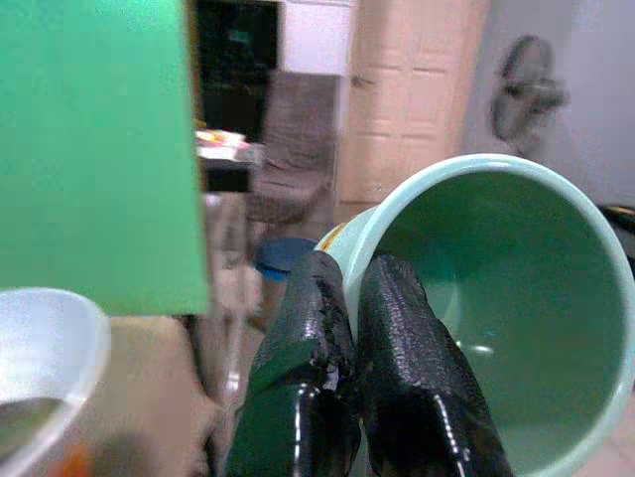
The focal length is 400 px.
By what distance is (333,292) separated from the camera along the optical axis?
7.7 centimetres

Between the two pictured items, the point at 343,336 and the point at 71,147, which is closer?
the point at 343,336

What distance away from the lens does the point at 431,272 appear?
0.515 ft

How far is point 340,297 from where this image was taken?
7.7 cm

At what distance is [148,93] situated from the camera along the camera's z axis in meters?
0.286

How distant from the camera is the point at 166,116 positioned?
29.3cm

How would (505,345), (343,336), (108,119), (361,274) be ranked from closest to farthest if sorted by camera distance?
(343,336) < (361,274) < (505,345) < (108,119)

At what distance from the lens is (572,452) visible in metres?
0.090

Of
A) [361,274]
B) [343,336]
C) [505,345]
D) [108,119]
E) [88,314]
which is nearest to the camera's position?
[343,336]

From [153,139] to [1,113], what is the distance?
103mm

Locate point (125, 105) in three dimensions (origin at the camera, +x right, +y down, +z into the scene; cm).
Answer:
(-13.8, -9.5, 28.7)

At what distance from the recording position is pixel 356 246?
8.9 centimetres

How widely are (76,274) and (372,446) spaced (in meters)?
0.349

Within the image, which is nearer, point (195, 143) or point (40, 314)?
point (40, 314)

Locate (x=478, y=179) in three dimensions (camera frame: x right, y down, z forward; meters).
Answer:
(0.041, -0.015, 0.101)

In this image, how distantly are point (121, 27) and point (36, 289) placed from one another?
7.11 inches

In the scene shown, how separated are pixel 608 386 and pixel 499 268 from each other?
49 mm

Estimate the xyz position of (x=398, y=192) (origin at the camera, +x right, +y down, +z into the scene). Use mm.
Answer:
(18, -10, 91)

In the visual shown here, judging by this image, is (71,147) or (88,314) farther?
(71,147)

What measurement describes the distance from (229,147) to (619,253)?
928mm

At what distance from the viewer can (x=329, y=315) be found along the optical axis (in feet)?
0.226

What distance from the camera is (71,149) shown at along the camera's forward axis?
296 millimetres

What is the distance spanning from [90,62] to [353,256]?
0.278m
